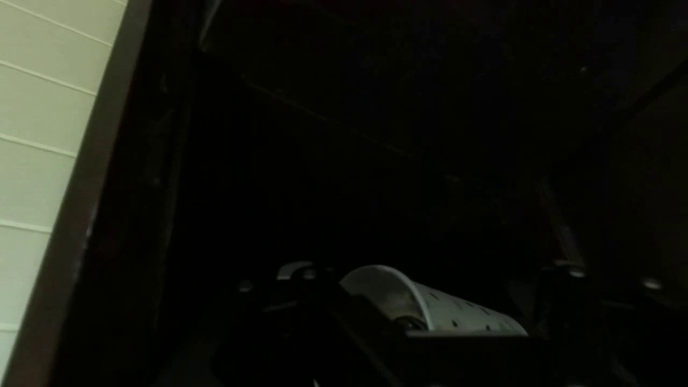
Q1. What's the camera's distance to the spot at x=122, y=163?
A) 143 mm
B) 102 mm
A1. B

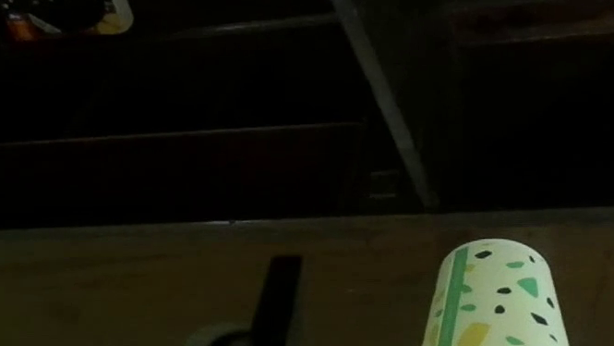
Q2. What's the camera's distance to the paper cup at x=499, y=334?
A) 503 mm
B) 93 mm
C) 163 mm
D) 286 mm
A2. D

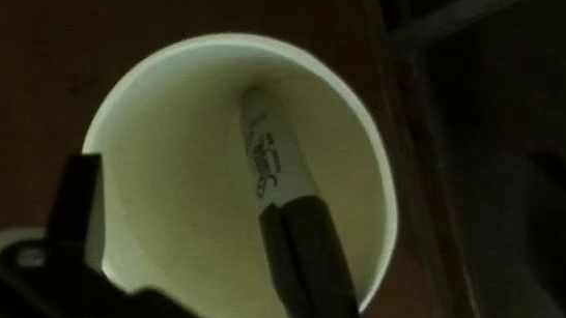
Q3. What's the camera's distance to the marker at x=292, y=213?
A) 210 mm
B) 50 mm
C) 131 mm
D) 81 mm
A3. A

